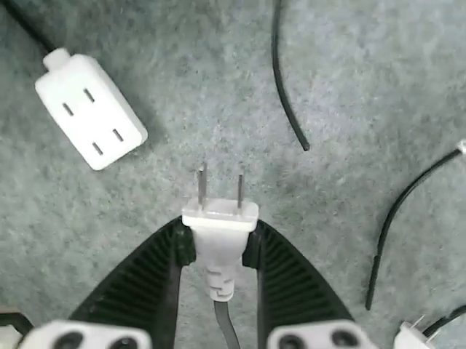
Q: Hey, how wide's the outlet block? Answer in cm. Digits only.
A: 3.3
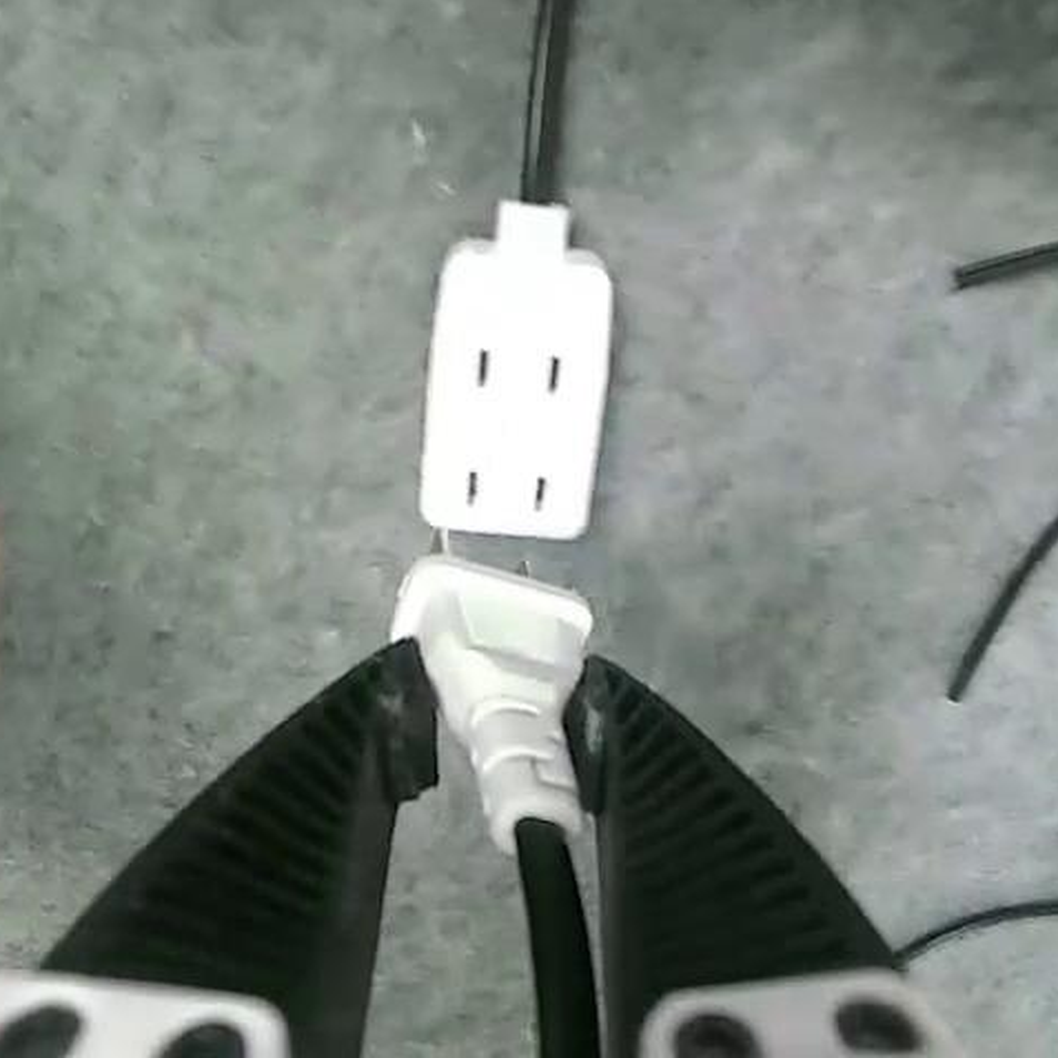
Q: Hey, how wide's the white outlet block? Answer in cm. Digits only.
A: 3.0
